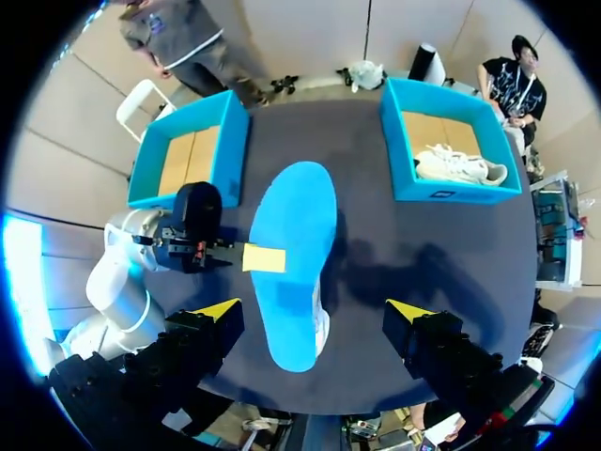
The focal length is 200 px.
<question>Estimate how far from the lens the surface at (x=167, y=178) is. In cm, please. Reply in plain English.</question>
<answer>Judging by eye, the surface at (x=167, y=178) is 54.5 centimetres from the camera.</answer>
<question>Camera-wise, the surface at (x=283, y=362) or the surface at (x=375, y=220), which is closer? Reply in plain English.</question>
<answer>Between the surface at (x=375, y=220) and the surface at (x=283, y=362), the nearer to the camera turns out to be the surface at (x=283, y=362).</answer>
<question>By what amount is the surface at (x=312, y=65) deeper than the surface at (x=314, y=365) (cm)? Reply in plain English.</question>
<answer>The surface at (x=312, y=65) is farther from the camera than the surface at (x=314, y=365) by 79.4 centimetres.</answer>
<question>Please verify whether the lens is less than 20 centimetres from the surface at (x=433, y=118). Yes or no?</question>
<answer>No</answer>
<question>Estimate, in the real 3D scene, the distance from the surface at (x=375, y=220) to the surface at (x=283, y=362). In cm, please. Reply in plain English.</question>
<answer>Going straight from the surface at (x=375, y=220) to the surface at (x=283, y=362) covers 37.2 centimetres.</answer>
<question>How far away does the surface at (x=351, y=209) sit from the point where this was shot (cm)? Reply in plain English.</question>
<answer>The camera sees the surface at (x=351, y=209) at a depth of 47.6 centimetres.</answer>
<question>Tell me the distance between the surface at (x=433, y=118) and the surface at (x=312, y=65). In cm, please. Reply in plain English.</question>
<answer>The 3D distance between the surface at (x=433, y=118) and the surface at (x=312, y=65) comes to 134.5 centimetres.</answer>
